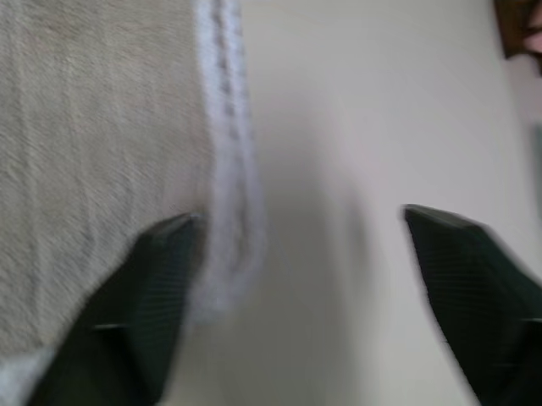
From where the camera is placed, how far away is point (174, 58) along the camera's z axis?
4.90 inches

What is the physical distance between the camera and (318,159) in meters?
0.157

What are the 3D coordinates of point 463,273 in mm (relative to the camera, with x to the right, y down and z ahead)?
(42, 15, 71)

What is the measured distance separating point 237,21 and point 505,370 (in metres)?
0.147

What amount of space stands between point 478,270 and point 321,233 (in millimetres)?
84

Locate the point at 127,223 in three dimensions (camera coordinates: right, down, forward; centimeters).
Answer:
(-4.4, 0.7, 10.5)

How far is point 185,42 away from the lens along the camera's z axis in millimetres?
128

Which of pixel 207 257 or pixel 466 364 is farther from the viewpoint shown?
pixel 207 257

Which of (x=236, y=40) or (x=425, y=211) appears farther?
(x=236, y=40)

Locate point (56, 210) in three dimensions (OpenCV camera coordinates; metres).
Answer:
(-0.061, 0.002, 0.096)

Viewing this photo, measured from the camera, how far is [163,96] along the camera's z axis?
120mm

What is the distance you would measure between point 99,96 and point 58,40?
0.021 metres

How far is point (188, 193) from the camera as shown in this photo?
11.5cm

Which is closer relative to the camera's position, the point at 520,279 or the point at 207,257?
the point at 520,279

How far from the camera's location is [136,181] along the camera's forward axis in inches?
4.29

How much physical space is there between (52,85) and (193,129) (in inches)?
1.78

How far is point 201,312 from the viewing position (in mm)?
100

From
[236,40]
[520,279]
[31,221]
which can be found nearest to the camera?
[520,279]

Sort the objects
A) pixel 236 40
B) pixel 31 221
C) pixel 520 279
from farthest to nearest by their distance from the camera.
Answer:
pixel 236 40 > pixel 31 221 > pixel 520 279

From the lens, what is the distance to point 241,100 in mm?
136

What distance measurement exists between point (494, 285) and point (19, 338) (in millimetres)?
111

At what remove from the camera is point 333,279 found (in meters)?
0.146

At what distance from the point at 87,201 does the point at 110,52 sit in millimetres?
53
